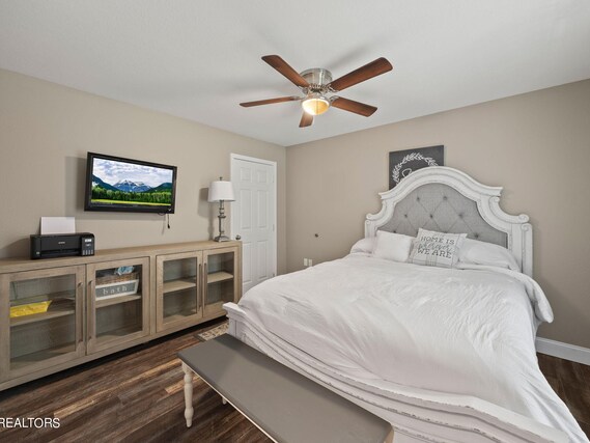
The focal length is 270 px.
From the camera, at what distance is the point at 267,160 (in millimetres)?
4441

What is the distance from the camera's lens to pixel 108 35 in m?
1.84

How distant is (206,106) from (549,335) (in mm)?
4103

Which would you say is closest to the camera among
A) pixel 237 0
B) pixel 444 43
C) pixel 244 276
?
pixel 237 0

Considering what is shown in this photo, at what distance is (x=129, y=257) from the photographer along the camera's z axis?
255 cm

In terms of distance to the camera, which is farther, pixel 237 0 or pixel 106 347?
pixel 106 347

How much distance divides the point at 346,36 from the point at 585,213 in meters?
2.56

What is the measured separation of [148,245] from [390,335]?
275 centimetres

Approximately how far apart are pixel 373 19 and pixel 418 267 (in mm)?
2072

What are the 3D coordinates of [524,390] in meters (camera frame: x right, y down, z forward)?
(0.85, 0.62, 1.00)

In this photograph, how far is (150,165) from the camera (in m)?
2.98

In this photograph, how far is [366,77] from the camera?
182cm

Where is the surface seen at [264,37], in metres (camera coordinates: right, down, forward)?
(-0.20, -1.23, 1.84)

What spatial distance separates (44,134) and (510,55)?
3855 millimetres

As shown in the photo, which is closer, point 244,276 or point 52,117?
point 52,117

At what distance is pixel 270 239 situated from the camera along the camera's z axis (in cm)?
458

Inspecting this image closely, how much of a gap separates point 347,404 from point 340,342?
273 mm

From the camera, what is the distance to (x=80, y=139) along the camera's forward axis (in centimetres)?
262

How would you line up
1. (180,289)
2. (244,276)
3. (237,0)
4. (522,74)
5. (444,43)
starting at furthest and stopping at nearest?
(244,276), (180,289), (522,74), (444,43), (237,0)

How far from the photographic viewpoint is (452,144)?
3088 millimetres

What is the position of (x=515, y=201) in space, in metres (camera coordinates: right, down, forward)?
(2.21, -0.20, 2.71)

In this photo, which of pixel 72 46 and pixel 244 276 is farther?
pixel 244 276

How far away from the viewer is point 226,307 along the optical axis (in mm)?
2068
